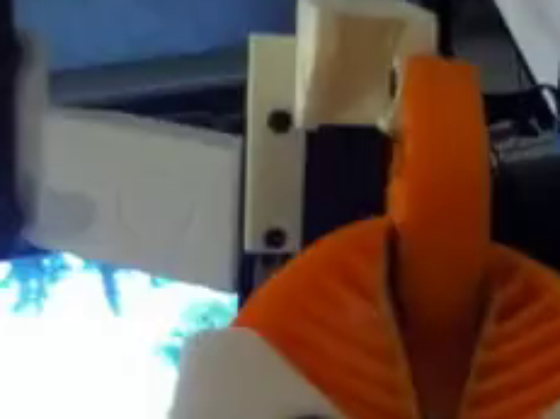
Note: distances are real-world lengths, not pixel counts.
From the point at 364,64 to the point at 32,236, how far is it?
6.43 inches

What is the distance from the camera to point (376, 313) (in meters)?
0.162

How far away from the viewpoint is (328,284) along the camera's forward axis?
0.167m

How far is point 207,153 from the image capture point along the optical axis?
0.328 m

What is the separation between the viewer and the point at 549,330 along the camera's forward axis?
157mm

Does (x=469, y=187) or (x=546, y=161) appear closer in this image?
(x=469, y=187)

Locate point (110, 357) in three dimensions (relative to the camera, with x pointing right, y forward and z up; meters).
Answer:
(-0.474, 2.654, -0.423)

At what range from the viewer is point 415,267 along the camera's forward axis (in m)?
0.170

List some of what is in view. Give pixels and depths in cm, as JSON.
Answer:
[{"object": "white holder", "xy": [345, 54], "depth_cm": 27.5}]

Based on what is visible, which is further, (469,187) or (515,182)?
(515,182)

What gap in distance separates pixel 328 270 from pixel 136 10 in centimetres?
386.3

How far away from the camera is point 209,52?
4.094 m

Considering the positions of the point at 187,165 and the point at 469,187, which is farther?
the point at 187,165

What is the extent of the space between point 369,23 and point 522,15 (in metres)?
0.399

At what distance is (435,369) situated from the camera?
0.171 metres

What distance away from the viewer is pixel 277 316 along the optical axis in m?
0.161

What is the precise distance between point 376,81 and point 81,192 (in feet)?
0.439

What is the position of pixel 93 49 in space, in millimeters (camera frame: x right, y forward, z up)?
(-802, 4062, 705)
